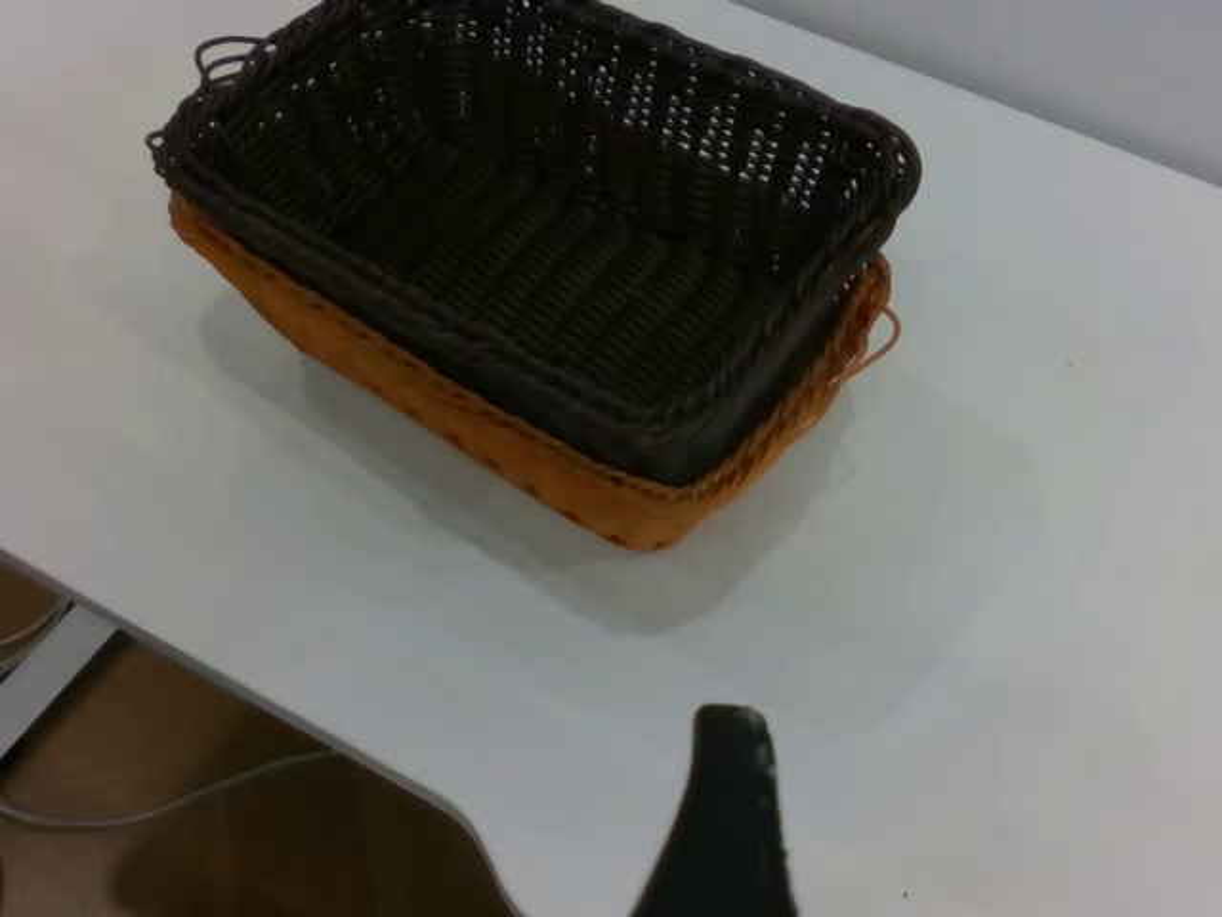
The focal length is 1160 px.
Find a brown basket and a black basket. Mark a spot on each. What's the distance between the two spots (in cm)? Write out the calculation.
Brown basket: pixel (638, 514), depth ≈ 47.1 cm
Black basket: pixel (604, 218), depth ≈ 63.0 cm
Offset in the image plane ≈ 15.5 cm
Depth offset = 63.0 − 47.1 = 15.9 cm
Total distance = √(offset in the image plane² + depth offset²) = √(15.5² + 15.9²) = 22.2 cm
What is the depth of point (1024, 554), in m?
0.557
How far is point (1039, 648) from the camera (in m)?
0.529
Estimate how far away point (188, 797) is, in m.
1.355
